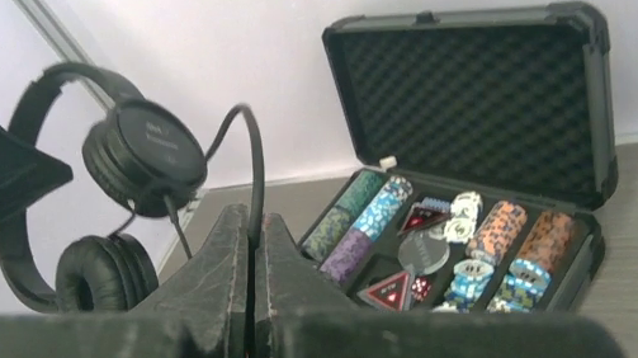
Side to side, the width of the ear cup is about 68 millimeters.
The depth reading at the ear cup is 299 millimeters.
